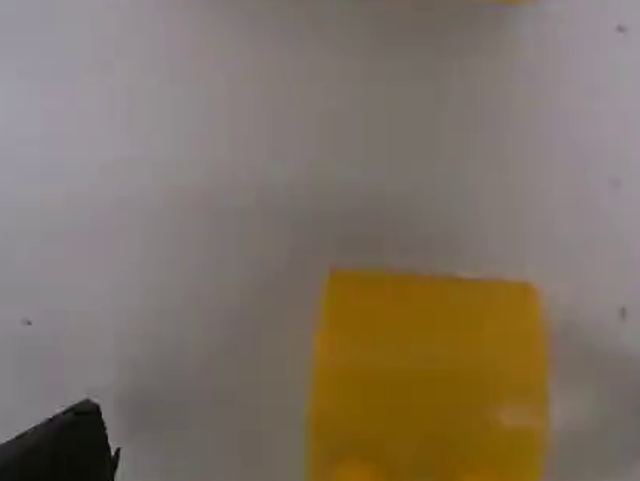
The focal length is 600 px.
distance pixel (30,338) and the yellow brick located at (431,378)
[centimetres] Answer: 7.0 centimetres
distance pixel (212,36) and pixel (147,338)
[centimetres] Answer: 5.0 centimetres
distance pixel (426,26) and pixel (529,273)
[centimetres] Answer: 4.0 centimetres
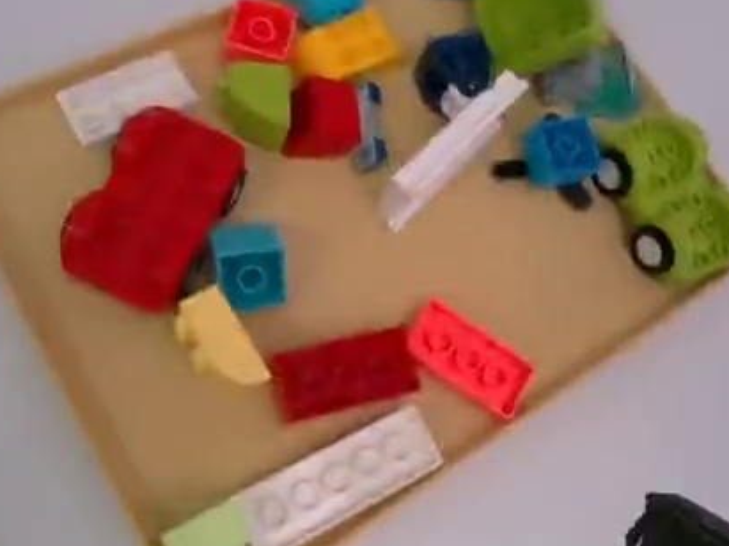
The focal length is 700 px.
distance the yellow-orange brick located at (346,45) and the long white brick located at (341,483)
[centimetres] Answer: 22.6 centimetres
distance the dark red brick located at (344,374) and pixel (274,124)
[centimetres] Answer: 12.7 centimetres
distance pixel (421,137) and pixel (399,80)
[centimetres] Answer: 3.7 centimetres
